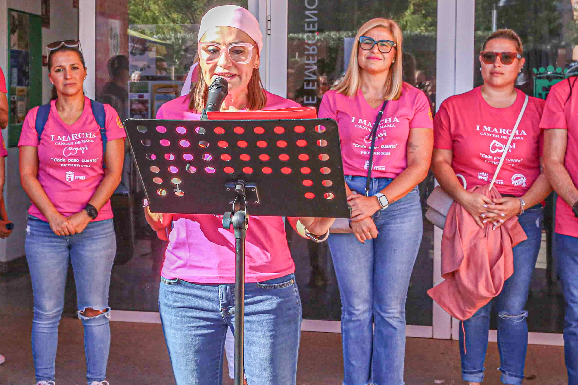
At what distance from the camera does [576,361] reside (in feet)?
13.4

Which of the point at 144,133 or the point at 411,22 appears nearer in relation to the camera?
the point at 144,133

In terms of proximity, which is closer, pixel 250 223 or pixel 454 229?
pixel 250 223

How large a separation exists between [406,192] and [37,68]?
4.90 metres

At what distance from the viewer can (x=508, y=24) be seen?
5.46 m

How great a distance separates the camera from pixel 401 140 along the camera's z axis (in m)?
4.06

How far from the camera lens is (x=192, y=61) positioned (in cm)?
576

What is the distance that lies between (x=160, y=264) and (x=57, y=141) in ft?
6.15

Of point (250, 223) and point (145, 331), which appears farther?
point (145, 331)

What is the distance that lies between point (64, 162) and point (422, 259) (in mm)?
2609

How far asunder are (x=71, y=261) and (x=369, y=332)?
5.21 ft

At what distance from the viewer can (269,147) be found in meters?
2.16

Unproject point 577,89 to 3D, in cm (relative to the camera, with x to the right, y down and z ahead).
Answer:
(140, -50, 406)

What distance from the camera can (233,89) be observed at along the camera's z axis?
249cm

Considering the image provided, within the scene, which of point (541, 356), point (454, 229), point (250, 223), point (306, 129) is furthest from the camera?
point (541, 356)

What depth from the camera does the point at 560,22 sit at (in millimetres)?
5401

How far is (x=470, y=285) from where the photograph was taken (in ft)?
13.5

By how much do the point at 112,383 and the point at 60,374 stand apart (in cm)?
36

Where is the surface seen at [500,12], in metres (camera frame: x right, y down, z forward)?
(1.38, -1.17, 5.45)

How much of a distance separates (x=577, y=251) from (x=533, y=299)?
1.68 metres

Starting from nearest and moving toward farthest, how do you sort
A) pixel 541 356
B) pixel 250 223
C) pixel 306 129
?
pixel 306 129 → pixel 250 223 → pixel 541 356

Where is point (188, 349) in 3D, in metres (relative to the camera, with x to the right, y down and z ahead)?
(-0.30, 0.48, 2.52)

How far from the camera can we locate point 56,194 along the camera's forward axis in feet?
14.0
